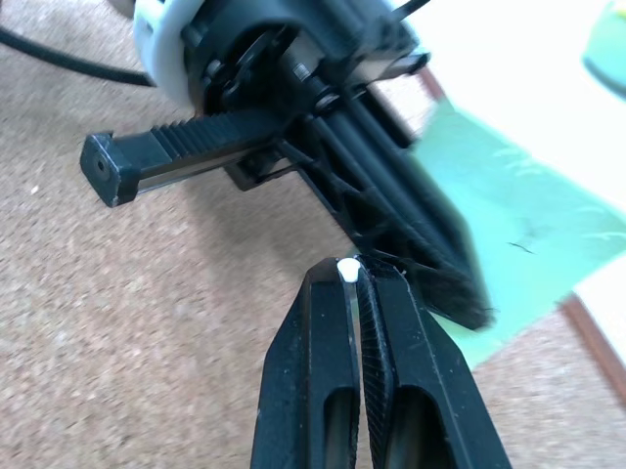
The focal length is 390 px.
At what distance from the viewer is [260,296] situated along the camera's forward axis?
15.3 cm

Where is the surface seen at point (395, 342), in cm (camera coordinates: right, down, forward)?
(1.5, 1.8, 6.5)

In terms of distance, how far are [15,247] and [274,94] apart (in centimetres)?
10.6

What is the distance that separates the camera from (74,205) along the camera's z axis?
148 millimetres

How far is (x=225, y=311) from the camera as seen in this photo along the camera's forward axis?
0.476 feet

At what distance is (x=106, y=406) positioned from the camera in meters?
0.12

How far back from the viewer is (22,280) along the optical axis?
128 mm

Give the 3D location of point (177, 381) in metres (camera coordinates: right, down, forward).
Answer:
(-0.043, 0.048, 0.127)

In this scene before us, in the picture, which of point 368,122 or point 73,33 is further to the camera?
point 73,33

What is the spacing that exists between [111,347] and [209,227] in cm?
5.9

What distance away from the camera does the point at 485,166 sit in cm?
10.3

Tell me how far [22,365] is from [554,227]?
6.13 inches

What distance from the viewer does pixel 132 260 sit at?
0.473 ft

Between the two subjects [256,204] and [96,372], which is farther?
[256,204]

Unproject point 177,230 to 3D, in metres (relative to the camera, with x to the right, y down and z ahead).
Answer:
(-0.053, -0.003, 0.157)

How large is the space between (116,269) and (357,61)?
0.11 meters

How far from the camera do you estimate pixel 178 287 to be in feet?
0.47

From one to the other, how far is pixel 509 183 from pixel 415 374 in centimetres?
6.5

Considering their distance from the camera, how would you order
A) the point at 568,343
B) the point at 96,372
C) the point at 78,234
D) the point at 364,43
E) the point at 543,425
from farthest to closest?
1. the point at 568,343
2. the point at 543,425
3. the point at 78,234
4. the point at 96,372
5. the point at 364,43

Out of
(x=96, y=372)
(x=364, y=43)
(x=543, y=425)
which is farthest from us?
(x=543, y=425)

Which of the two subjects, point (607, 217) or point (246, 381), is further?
point (246, 381)

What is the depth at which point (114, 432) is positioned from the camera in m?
0.11

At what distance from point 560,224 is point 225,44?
0.309ft
